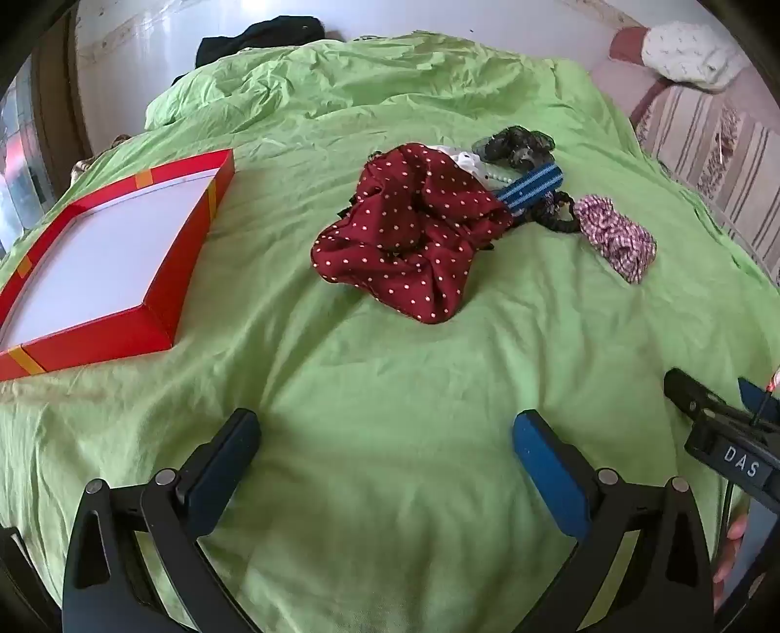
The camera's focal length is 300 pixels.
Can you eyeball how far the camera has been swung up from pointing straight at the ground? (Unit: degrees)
42
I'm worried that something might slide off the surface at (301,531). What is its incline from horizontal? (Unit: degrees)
0
